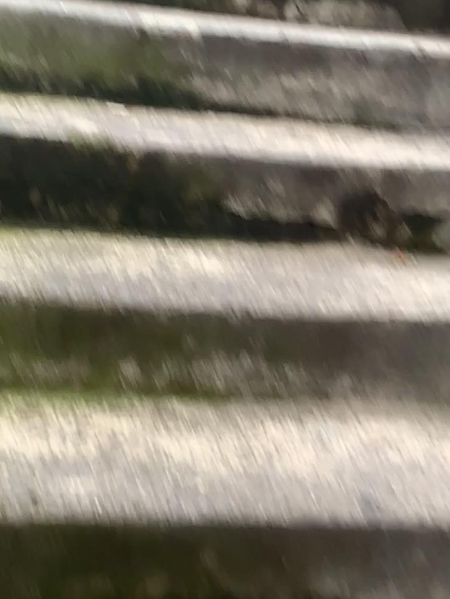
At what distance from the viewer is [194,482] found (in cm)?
119

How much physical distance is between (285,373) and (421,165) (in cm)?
53

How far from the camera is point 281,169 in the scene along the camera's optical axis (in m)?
1.66

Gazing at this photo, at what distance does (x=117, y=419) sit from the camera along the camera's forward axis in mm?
1304

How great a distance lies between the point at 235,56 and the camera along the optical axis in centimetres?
189

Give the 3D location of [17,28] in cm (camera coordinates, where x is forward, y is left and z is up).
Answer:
(180, 39, 51)

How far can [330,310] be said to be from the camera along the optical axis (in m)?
1.43

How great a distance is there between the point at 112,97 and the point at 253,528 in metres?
0.93

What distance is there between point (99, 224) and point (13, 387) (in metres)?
0.38

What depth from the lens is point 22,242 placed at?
1470mm

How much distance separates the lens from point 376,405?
1.42 m

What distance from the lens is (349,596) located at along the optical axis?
3.91 ft

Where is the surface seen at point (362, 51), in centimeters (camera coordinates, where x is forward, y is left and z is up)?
(194, -27, 49)

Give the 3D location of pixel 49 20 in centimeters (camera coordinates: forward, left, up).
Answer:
(184, 34, 54)

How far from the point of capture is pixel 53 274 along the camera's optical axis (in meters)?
1.37
